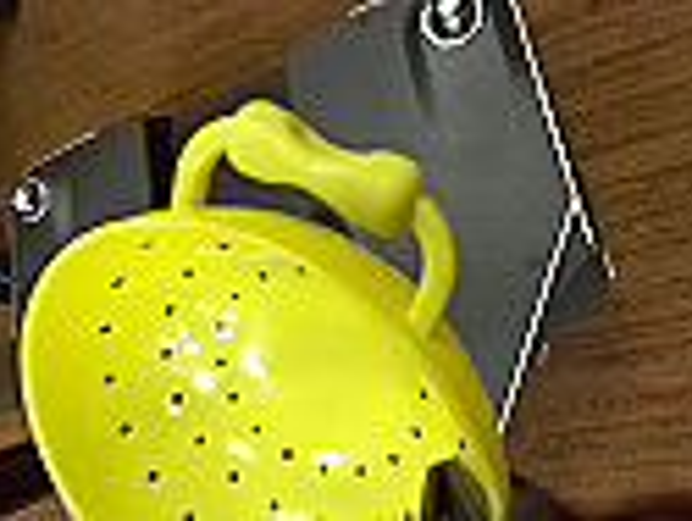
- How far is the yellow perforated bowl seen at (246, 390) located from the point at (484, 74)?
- about 0.371 metres
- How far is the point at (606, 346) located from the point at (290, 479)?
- about 0.604 metres
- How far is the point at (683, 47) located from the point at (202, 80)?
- about 0.731 metres
